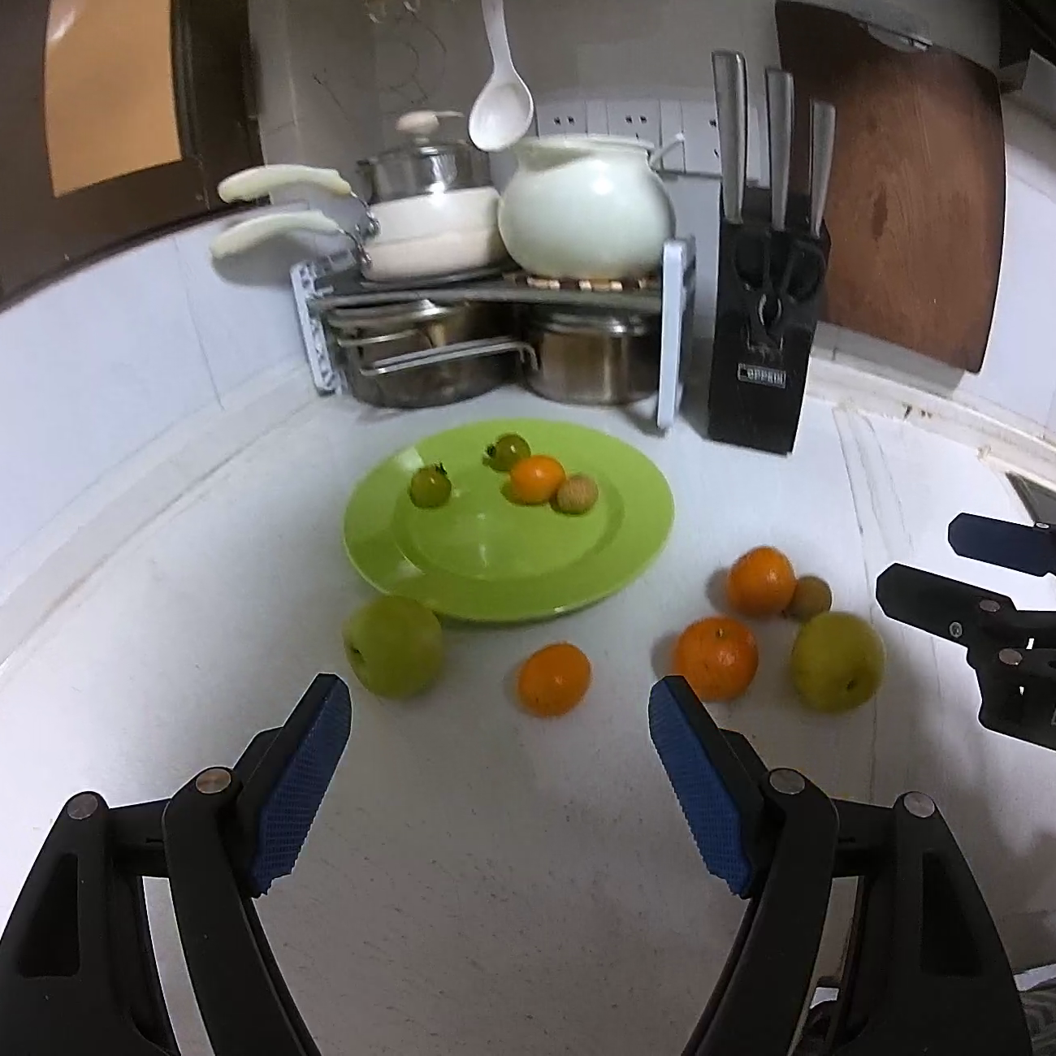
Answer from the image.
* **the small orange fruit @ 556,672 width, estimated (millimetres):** 36
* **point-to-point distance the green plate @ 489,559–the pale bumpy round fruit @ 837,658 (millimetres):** 206
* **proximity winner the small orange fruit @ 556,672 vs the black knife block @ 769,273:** small orange fruit
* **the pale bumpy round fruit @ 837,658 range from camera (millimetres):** 186
